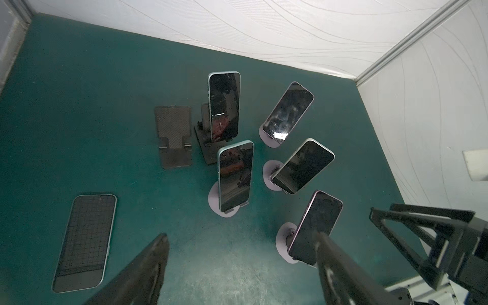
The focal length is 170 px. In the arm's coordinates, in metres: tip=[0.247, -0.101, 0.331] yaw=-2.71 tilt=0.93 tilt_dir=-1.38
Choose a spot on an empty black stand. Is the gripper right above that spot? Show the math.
Empty black stand: pixel (174, 137)
Going straight down, the gripper lands at: (194, 233)
Gap right in the image ≈ -0.065 m
Gap up in the image ≈ 0.175 m
Image right, in the arm's axes = (cos(yaw), sin(yaw)) = (cos(-2.71), sin(-2.71)) = (-0.908, -0.418)
Image up, in the arm's axes = (-sin(yaw), cos(yaw)) = (0.418, -0.908)
Move = gap right × image right + gap up × image up = -0.065 × (-0.908, -0.418) + 0.175 × (0.418, -0.908) = (0.132, -0.132) m
Target = tip + move = (0.247, -0.101) + (0.132, -0.132) = (0.379, -0.233) m
Length of the move = √(0.132² + (-0.132)²) = 0.187 m
Lined up (within 0.02 m)? 0.187 ≥ 0.02, so no
